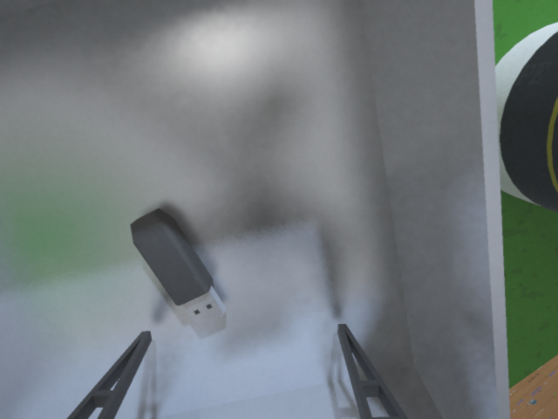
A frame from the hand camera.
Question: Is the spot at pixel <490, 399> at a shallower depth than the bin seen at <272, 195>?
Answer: yes

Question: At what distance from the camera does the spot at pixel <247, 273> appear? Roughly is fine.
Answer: 127 millimetres

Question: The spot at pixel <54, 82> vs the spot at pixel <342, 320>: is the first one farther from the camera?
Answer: no

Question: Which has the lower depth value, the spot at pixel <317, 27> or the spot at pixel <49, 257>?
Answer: the spot at pixel <317, 27>

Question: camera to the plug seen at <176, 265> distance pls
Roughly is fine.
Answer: 115 millimetres

